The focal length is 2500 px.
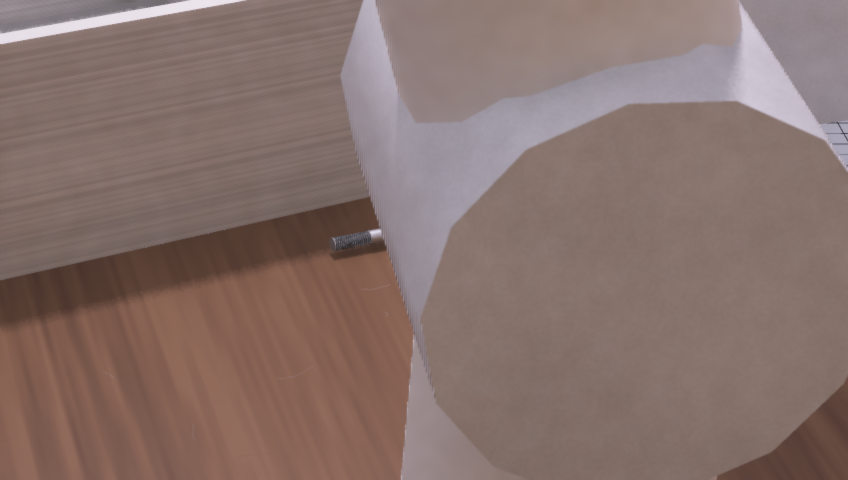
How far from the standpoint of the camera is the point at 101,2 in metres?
0.984

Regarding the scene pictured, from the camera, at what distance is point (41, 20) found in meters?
0.971

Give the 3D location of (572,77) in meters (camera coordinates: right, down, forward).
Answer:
(0.026, -0.029, 0.444)

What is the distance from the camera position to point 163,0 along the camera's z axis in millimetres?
995

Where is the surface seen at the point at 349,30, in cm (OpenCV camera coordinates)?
(-2.5, -7.0, 83.9)

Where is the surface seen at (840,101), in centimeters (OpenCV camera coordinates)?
(15.7, -5.2, 94.6)

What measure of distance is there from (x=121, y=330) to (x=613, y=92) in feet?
1.265

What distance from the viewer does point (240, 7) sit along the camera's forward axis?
81.2 centimetres

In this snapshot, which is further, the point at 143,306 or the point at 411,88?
the point at 143,306

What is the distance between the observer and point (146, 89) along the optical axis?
2.652ft

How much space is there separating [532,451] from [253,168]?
0.392m

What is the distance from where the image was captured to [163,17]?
798 mm

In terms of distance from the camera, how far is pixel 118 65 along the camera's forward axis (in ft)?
2.619

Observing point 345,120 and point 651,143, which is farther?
point 345,120

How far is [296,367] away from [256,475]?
0.192ft

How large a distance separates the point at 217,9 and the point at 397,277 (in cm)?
33.5

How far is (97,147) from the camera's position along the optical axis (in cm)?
81.0

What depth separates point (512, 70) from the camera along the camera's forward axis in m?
0.444

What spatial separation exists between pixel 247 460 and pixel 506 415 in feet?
0.948

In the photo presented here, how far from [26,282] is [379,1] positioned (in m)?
0.376
